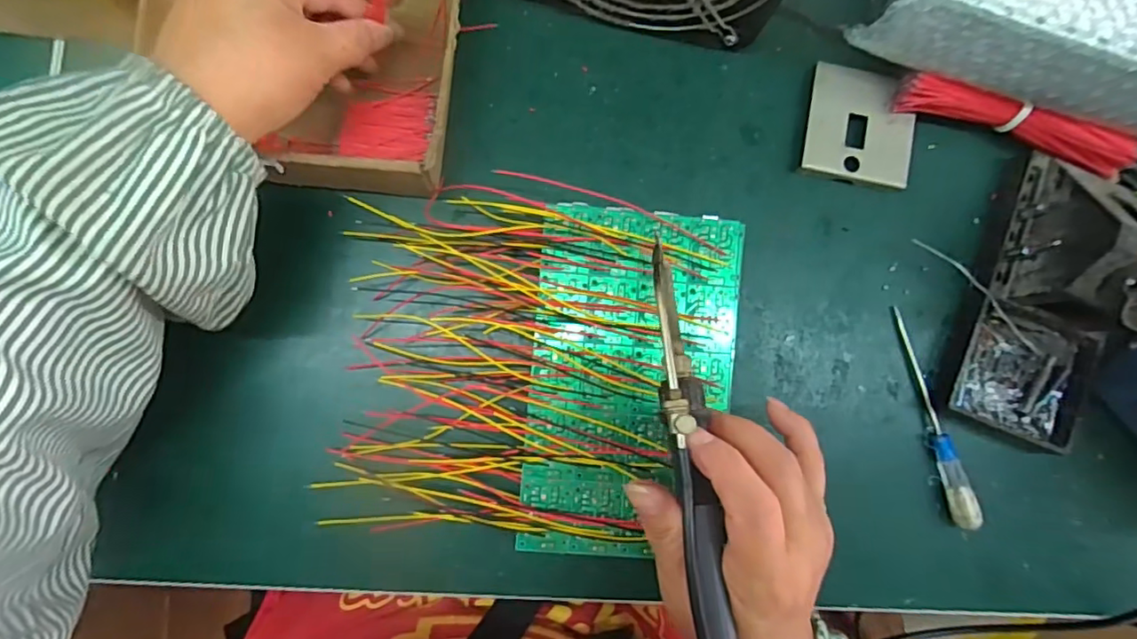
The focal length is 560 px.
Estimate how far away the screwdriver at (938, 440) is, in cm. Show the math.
Edge pixels: (898, 308), (962, 528)
Real span across the view: about 13.1 cm
Span in pixels = sqrt((962 - 898)^2 + (528 - 308)^2) = 229 px
Depth = focal length * real span / span in pixels = 560 * 13.1 / 229 = 32.0 cm
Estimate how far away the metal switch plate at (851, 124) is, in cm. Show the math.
Edge pixels: (870, 71), (851, 181)
Real span across the view: about 6.6 cm
Span in pixels = sqrt((870 - 851)^2 + (181 - 71)^2) = 112 px
Depth = focal length * real span / span in pixels = 560 * 6.6 / 112 = 33.0 cm
